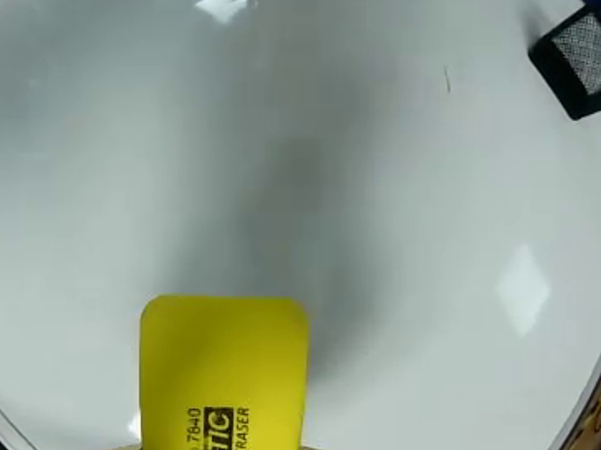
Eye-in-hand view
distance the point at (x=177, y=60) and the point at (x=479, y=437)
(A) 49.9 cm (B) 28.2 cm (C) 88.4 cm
(B) 28.2 cm
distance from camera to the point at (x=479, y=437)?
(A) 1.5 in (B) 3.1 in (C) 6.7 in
(C) 6.7 in
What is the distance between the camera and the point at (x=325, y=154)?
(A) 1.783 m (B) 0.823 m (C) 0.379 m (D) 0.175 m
(D) 0.175 m
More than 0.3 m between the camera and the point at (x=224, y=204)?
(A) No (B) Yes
(A) No
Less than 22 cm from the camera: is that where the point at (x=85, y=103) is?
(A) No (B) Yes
(B) Yes
